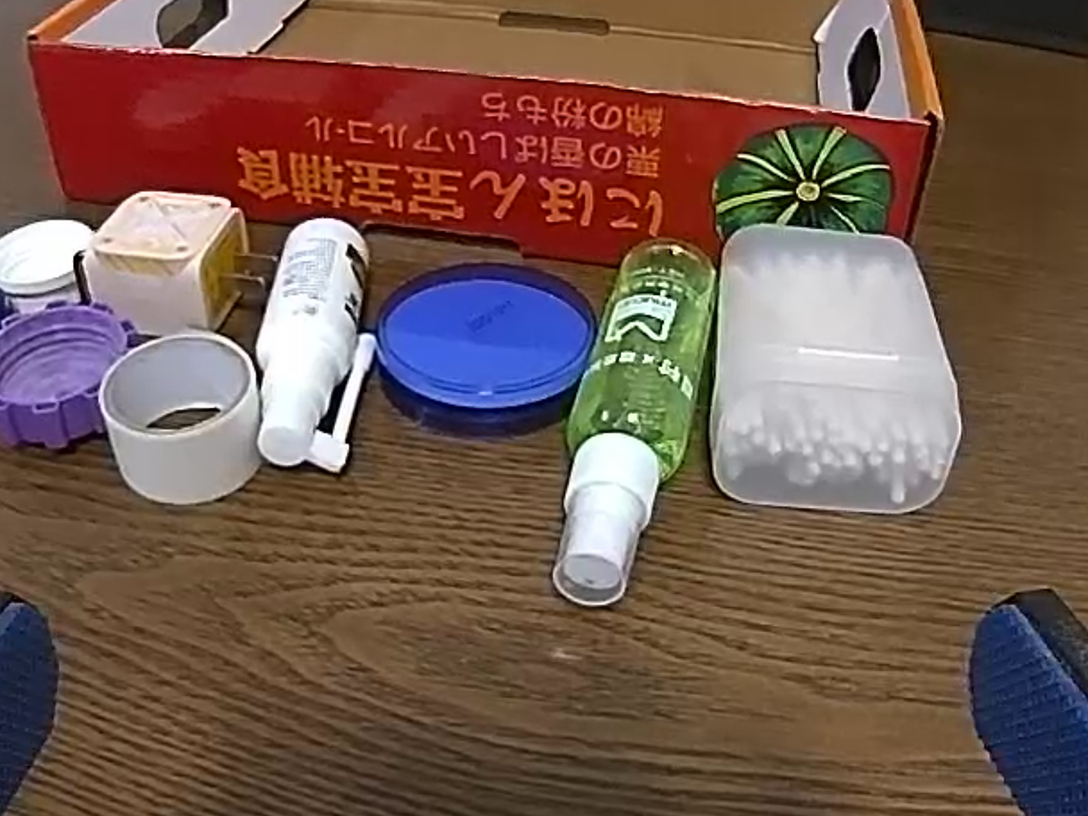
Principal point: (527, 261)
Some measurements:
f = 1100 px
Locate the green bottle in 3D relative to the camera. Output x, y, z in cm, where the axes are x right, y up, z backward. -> (3.1, -3.4, -28.0)
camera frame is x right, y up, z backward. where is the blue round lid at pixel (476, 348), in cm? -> (-1.2, -2.2, -32.0)
